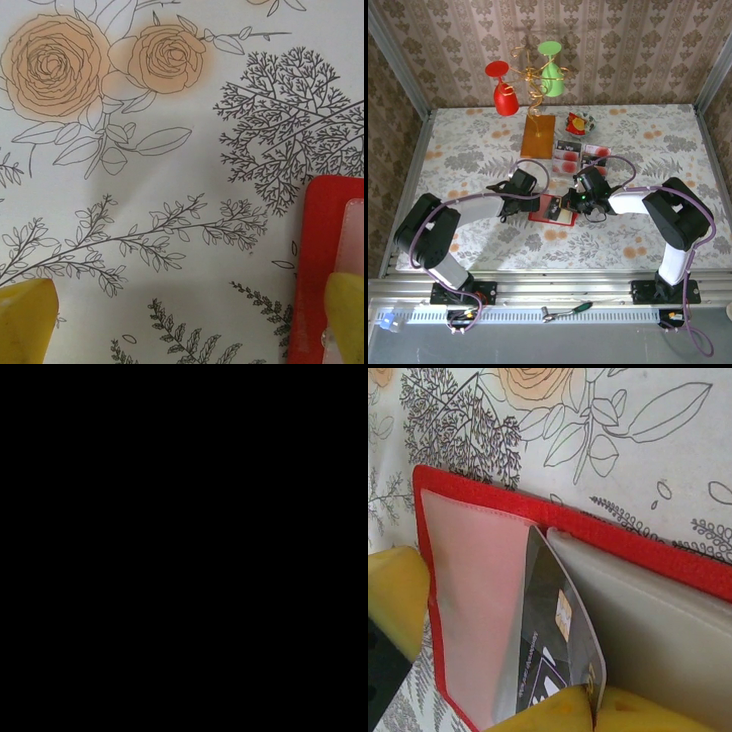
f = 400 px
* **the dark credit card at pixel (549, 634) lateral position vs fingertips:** 1.2 centimetres to the left.
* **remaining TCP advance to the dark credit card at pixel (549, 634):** 2.2 centimetres.
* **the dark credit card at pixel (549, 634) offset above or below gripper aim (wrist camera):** 0.5 centimetres up.
